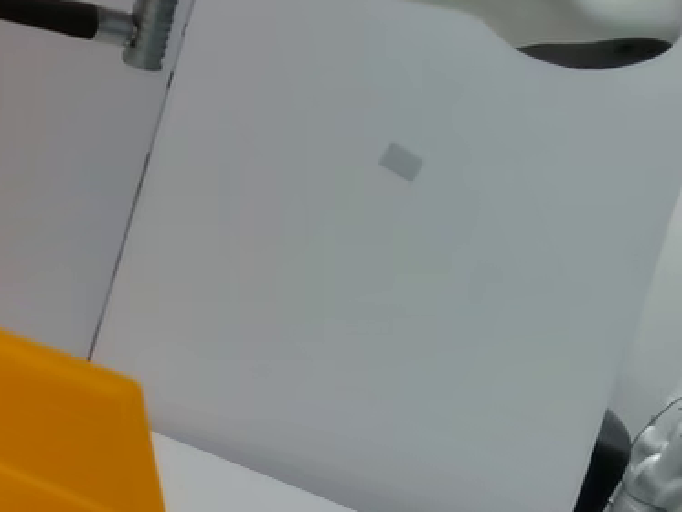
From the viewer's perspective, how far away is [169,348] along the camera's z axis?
906 mm

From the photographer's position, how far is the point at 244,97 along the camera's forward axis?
886 mm

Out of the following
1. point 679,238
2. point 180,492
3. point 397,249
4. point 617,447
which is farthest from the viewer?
point 679,238

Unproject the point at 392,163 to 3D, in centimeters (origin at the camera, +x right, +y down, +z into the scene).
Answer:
(4.0, -7.2, 87.1)

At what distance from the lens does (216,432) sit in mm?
903

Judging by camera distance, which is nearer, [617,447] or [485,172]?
[485,172]

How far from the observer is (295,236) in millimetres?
886

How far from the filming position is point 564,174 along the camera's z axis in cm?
85.2

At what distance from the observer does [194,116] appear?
893mm

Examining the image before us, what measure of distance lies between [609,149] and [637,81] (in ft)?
0.17

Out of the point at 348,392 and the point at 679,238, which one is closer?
the point at 348,392

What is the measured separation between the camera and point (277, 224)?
2.912 ft

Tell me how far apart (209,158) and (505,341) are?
0.28 meters

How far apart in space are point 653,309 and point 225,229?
1.77 metres

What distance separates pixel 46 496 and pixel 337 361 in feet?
1.27

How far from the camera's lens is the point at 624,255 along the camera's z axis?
0.85 meters

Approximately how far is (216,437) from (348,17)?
0.35m

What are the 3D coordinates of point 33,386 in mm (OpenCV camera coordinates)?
(-147, 63, 533)

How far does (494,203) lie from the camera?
0.86m

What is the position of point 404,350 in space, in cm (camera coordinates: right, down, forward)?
(5.0, 7.4, 87.7)

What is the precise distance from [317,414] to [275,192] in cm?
18.0

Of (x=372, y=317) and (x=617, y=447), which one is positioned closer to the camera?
(x=372, y=317)

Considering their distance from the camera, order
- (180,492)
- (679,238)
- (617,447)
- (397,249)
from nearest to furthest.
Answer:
1. (180,492)
2. (397,249)
3. (617,447)
4. (679,238)
